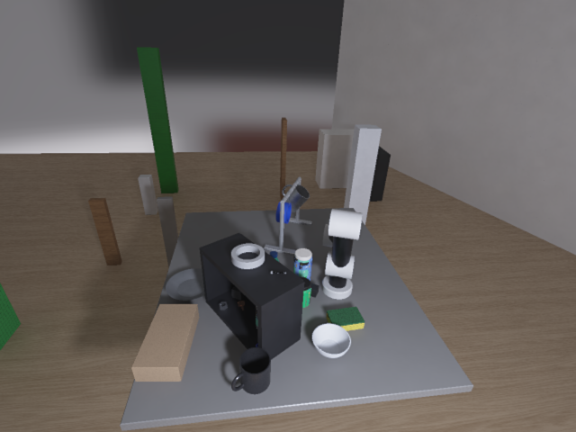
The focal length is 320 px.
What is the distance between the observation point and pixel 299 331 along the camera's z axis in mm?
1016

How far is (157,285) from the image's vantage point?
94.10 inches

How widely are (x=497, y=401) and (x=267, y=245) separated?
4.844 feet

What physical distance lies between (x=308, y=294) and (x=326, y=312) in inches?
3.67

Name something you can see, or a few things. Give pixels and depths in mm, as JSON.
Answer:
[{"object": "sponge", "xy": [346, 318], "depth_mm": 1084}, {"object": "mug", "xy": [296, 197], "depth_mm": 1523}, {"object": "jar", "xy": [302, 263], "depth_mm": 1216}]

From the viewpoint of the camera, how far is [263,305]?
839 mm

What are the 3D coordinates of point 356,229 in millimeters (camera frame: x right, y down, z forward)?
(214, 43, 996)

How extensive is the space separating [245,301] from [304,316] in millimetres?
219

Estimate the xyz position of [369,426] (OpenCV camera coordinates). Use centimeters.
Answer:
(39.6, 102.2, 156.0)

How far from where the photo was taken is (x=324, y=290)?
1.224 m

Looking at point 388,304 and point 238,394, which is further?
point 388,304

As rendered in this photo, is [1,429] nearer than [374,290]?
No

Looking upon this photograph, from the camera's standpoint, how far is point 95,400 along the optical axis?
1.627 metres

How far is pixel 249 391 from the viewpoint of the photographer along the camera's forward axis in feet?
2.850

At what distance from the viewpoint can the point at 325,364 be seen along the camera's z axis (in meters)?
0.961

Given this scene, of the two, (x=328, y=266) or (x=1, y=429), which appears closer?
(x=328, y=266)

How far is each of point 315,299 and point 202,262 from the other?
1.440 feet

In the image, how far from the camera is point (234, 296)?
3.829ft
